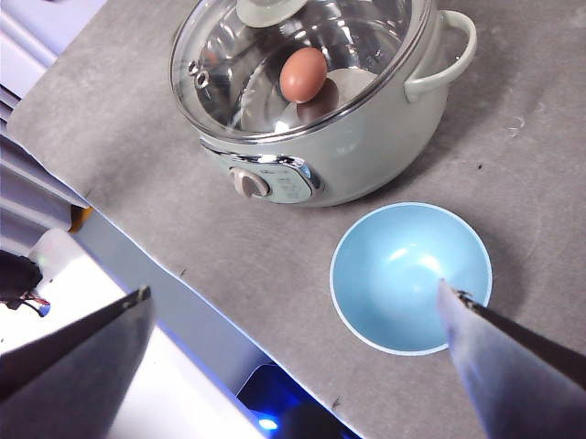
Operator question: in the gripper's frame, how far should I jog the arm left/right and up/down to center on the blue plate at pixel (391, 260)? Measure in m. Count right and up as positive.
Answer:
0.08, -0.10
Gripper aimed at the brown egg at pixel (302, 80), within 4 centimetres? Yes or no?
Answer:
No.
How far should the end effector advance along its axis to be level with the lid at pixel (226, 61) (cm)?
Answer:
33
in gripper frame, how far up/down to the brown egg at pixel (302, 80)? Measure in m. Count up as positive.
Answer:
0.05
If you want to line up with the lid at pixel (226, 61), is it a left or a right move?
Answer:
left
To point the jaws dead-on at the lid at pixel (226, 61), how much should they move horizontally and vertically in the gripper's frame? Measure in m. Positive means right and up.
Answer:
-0.07, 0.07
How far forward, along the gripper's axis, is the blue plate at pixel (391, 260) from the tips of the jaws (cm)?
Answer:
21
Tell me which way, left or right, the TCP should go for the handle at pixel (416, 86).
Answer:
right
